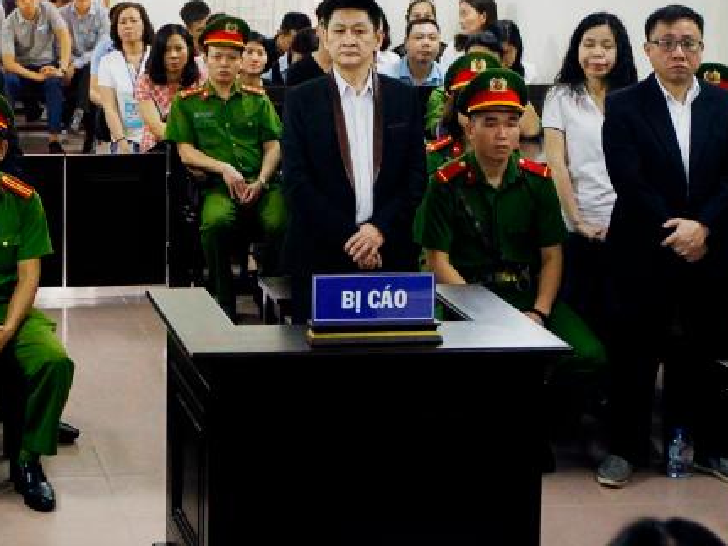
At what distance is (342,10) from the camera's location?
5.29 m

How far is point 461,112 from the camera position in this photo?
5750mm

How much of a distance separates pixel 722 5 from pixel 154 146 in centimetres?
276

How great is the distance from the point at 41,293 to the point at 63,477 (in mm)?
3180

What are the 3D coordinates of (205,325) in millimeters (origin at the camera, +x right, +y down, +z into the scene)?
(-370, 122, 4088)

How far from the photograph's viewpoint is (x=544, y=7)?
11.1 metres

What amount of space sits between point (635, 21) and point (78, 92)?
186 inches

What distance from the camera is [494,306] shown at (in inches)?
176

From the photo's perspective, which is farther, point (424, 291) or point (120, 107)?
point (120, 107)

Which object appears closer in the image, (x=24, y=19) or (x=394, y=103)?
(x=394, y=103)

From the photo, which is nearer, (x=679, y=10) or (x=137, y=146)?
(x=679, y=10)

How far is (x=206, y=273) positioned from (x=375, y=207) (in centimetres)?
299

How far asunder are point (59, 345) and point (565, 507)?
1619 mm

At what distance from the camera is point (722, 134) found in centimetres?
571

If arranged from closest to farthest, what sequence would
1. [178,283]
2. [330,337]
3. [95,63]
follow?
[330,337]
[178,283]
[95,63]

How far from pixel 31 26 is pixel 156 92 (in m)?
4.15

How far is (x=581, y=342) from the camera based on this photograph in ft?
19.0

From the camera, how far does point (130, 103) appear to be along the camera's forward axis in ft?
30.1

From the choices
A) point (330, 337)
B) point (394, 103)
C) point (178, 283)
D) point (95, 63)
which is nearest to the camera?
point (330, 337)

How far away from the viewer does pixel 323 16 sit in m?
5.46

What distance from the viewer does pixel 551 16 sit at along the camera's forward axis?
36.1ft

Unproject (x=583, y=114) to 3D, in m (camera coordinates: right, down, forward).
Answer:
(0.79, -0.57, 6.41)

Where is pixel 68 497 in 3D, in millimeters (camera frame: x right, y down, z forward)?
(-900, 685, 5317)
